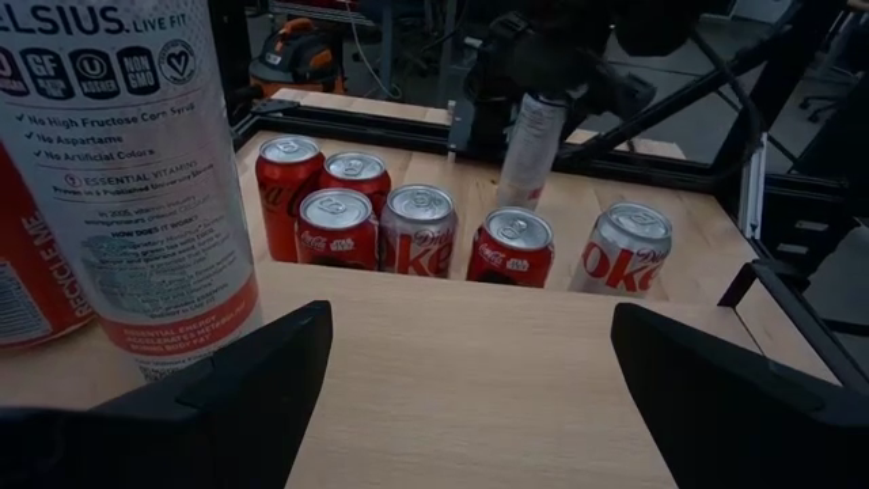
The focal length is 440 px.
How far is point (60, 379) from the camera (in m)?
0.18
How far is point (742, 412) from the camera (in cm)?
6.8
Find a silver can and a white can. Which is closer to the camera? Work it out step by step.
Silver can: at (421, 219), depth ≈ 33.8 cm
White can: at (116, 131), depth ≈ 11.1 cm
Comparison: 11.1 < 33.8
Closer: white can
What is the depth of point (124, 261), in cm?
13.4
